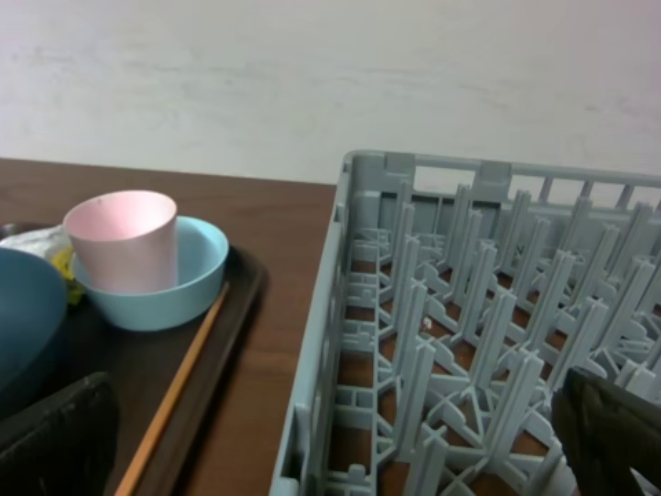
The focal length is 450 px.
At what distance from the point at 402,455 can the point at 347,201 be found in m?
0.195

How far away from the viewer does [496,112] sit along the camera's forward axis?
552mm

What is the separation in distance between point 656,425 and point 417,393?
0.180 metres

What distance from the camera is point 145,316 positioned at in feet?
1.072

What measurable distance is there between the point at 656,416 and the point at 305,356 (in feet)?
0.475

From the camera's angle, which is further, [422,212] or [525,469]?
[422,212]

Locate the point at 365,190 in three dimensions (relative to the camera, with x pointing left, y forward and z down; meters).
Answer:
(-0.036, 0.459, -0.059)

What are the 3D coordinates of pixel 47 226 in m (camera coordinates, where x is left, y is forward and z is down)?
(0.287, 0.449, -0.022)

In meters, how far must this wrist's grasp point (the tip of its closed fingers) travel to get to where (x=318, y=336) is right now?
0.115

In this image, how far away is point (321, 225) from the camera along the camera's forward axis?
51.9 cm

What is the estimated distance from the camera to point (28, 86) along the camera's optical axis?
59.0cm

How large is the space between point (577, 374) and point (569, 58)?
54.0cm

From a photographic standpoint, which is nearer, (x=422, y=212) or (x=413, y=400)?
(x=413, y=400)

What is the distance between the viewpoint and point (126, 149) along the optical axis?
2.040ft

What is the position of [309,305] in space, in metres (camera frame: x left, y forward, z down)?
(0.019, 0.393, 0.050)

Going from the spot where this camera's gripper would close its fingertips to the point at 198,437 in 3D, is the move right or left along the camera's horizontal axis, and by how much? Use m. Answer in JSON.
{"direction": "left", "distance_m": 0.080}

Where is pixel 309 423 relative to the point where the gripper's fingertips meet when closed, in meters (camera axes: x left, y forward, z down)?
(0.008, 0.079, 0.034)

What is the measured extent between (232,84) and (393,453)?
478 mm

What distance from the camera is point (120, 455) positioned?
10.05 inches

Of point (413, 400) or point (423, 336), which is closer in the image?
point (413, 400)

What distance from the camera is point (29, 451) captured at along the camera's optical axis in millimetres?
69

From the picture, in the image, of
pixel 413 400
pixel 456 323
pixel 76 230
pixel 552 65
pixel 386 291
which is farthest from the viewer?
pixel 552 65

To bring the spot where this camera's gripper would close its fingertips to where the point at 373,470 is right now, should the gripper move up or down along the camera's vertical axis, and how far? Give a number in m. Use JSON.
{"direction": "down", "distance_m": 0.086}

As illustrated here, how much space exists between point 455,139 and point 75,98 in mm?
507

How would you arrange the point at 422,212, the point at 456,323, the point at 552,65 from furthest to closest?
the point at 552,65 → the point at 422,212 → the point at 456,323

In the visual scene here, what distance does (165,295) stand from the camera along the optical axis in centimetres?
32.2

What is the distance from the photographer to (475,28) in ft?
1.668
